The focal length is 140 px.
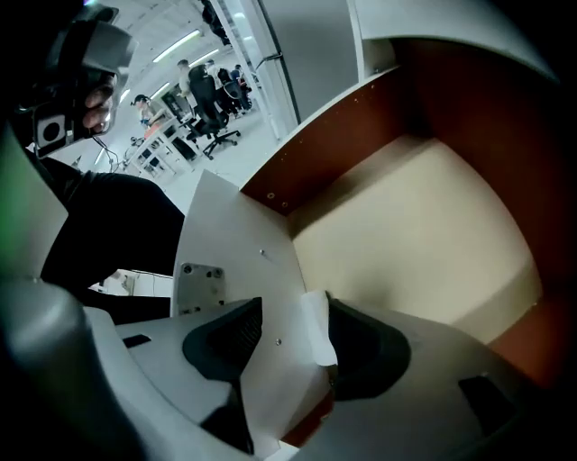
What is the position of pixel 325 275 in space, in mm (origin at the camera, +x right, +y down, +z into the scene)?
(49, 61, 184)

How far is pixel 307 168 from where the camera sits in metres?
0.186

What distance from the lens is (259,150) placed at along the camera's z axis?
138.6 cm

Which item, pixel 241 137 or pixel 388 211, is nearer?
pixel 388 211

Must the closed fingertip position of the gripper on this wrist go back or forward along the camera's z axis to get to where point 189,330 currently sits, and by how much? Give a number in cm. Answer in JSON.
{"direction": "back", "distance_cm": 6.1}

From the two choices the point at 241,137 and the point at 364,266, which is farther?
the point at 241,137

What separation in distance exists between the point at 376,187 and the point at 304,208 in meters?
0.121

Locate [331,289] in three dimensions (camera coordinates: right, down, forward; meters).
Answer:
(0.056, 0.078, 0.173)

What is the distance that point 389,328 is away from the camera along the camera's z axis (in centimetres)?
4.7

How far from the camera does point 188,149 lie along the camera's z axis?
5.667 ft

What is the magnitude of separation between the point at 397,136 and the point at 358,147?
0.234 ft

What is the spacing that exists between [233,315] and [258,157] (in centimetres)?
156.6

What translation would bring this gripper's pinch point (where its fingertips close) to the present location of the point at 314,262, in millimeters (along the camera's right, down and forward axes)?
(43, -8, 93)

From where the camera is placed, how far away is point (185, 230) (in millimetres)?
110

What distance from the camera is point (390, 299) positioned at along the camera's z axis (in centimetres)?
12.5

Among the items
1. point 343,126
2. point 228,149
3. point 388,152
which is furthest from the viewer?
point 228,149

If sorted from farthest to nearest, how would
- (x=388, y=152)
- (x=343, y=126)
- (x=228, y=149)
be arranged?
(x=228, y=149), (x=388, y=152), (x=343, y=126)

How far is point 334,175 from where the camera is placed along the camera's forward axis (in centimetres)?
20.1

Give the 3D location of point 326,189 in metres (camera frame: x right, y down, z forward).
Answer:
(0.061, -0.072, 0.216)

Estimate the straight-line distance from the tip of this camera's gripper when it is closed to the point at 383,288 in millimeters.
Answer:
120

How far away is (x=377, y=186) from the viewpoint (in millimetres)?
165

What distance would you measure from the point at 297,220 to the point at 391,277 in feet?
0.554

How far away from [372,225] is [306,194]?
0.385ft

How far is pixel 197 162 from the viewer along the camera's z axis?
1.750 m

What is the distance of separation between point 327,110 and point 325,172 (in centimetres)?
8.8

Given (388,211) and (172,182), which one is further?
(172,182)

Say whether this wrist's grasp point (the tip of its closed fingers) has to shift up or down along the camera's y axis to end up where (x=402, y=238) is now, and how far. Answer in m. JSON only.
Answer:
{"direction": "up", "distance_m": 0.046}
